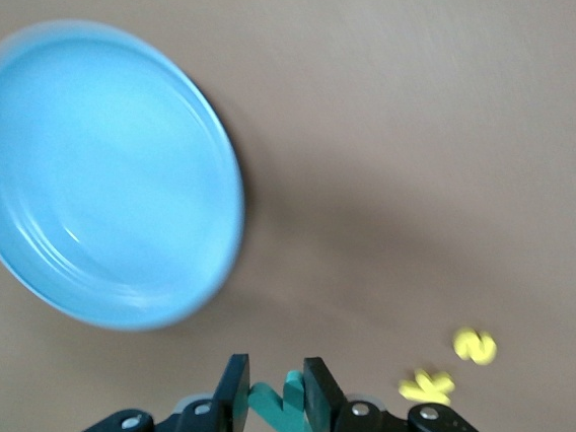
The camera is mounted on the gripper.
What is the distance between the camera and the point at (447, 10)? 22 cm.
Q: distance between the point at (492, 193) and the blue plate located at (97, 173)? 26 cm.
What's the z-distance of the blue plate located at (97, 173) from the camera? 28 cm.
